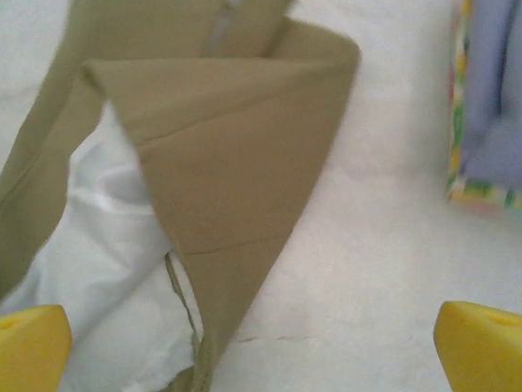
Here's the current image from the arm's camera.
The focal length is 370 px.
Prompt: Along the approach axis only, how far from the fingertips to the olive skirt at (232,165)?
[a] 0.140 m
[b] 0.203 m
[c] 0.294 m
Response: [a]

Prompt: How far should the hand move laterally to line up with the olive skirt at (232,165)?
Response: 0.010 m to the left.

